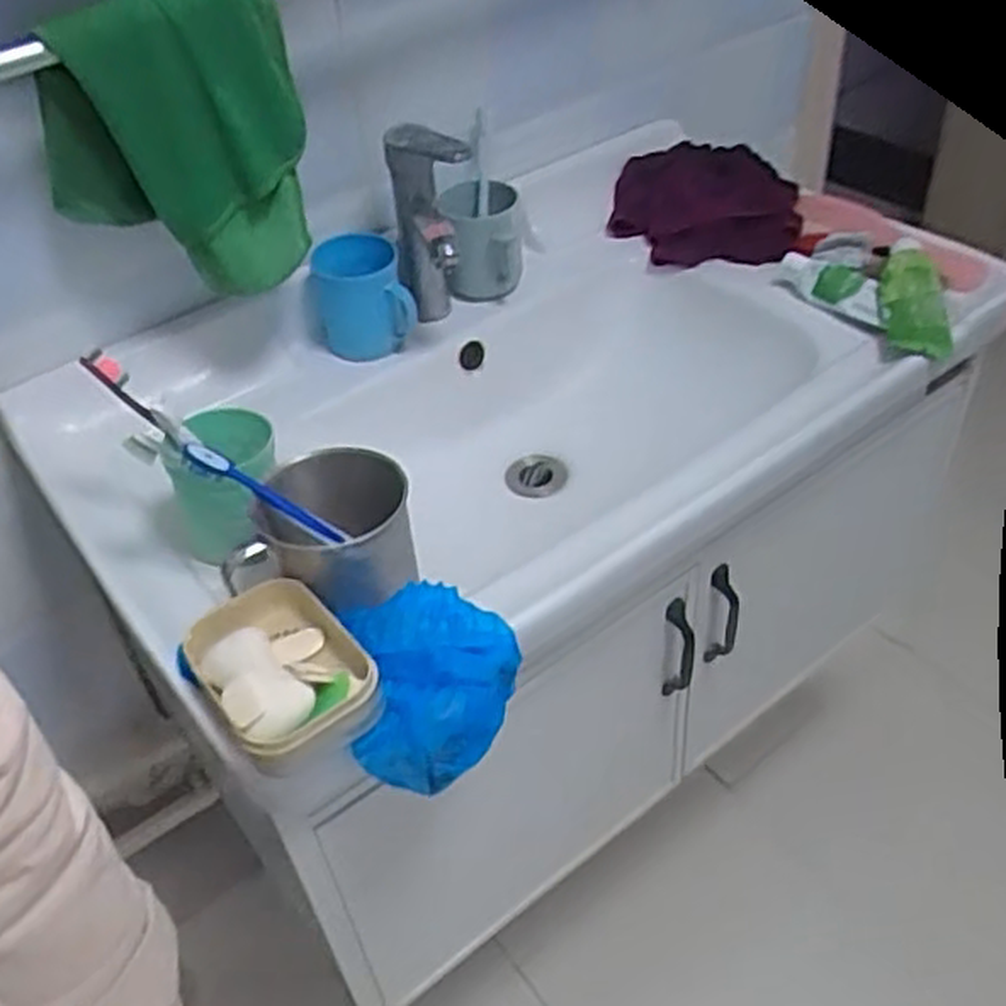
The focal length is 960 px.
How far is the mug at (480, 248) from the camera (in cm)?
92.0
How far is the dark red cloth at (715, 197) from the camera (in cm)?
100.9
